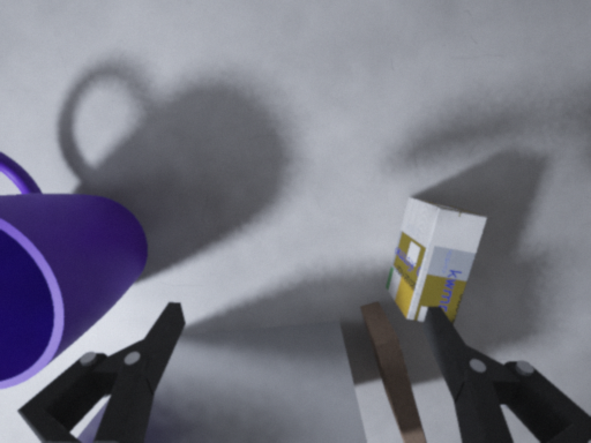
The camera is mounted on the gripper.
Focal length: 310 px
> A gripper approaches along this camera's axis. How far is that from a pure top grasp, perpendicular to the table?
around 11°
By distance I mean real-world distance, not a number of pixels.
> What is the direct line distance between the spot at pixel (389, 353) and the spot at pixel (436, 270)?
around 5.8 cm
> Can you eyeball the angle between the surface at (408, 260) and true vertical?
around 0°
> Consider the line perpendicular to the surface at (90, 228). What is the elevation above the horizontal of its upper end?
around 3°
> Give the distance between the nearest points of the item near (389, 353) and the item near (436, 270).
around 1.2 cm
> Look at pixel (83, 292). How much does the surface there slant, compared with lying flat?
around 89°
